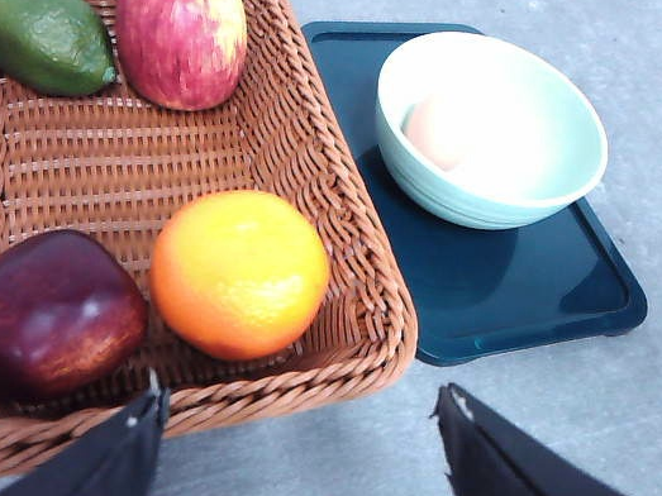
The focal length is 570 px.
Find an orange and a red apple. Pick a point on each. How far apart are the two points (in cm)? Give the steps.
Orange: pixel (239, 262), depth: about 22.8 cm
Red apple: pixel (181, 25), depth: about 29.0 cm
Offset across the image: about 12.5 cm
Depth offset = 29.0 - 22.8 = 6.2 cm
Straight-line distance = sqrt(offset across the image^2 + depth offset^2) = sqrt(12.5^2 + 6.2^2) = 14.0 cm
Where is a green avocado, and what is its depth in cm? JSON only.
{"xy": [32, 25], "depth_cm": 29.0}
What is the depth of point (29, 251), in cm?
21.3
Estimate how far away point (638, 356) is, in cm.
33.7
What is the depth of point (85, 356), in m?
0.209
